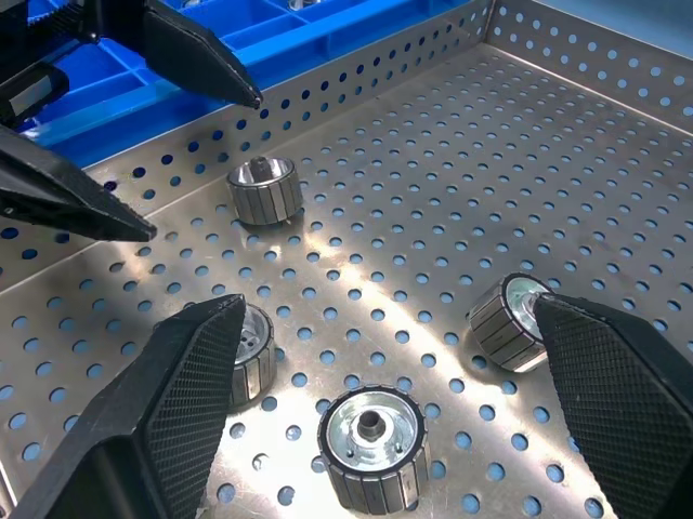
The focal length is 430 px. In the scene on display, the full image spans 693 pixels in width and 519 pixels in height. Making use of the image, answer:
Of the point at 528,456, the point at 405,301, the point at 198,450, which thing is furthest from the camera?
the point at 405,301

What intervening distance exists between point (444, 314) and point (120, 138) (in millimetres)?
180

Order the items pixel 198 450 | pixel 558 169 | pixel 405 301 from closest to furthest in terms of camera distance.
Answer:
pixel 198 450
pixel 405 301
pixel 558 169

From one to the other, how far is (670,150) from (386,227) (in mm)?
215

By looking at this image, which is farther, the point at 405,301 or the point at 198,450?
the point at 405,301

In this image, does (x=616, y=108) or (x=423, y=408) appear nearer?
(x=423, y=408)

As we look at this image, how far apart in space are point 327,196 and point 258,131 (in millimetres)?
62

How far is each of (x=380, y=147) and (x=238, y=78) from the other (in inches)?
4.93

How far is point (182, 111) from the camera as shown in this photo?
8.63 inches

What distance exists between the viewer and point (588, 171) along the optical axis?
28.2 cm

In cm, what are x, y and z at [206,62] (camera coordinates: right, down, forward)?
(-5.7, -8.4, 18.1)

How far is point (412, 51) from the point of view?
0.326m

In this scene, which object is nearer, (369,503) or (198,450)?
(198,450)

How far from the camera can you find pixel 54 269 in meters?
0.218

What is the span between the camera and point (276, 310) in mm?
208

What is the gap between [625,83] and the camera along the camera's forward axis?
0.315 meters

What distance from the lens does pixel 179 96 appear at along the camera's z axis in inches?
8.24

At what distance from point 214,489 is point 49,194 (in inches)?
4.66

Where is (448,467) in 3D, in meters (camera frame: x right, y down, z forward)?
(0.042, 0.082, 0.166)

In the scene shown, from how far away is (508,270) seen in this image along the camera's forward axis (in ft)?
0.748

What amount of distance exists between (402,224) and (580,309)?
0.163 m

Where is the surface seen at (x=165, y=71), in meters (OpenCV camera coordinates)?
(-0.079, -0.085, 0.191)

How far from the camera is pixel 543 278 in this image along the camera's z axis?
0.227 m
